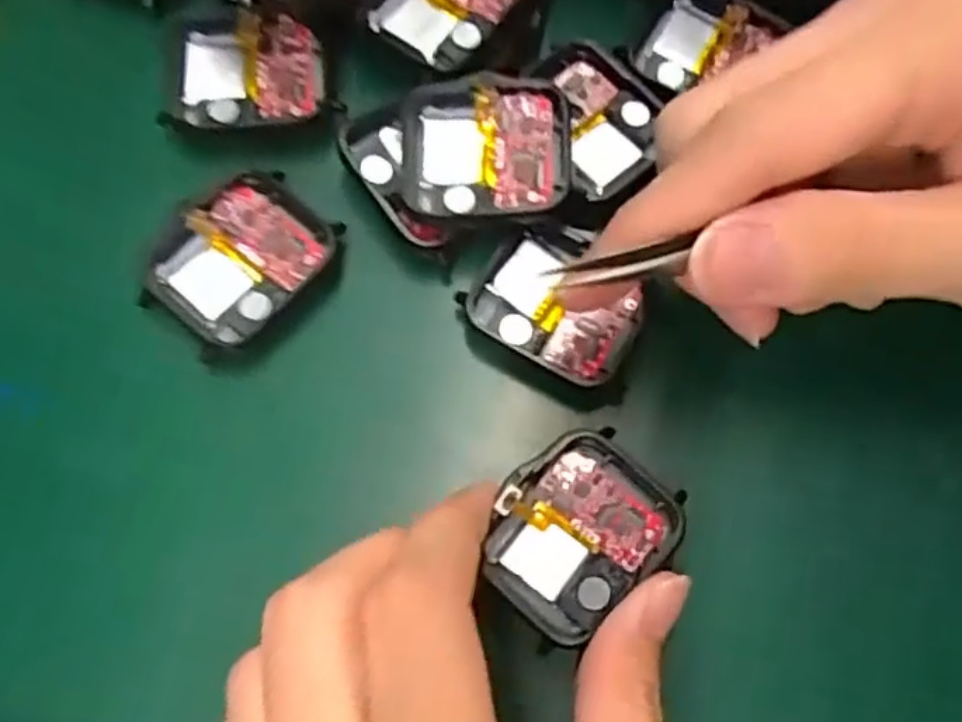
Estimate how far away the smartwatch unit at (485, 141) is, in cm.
21.7
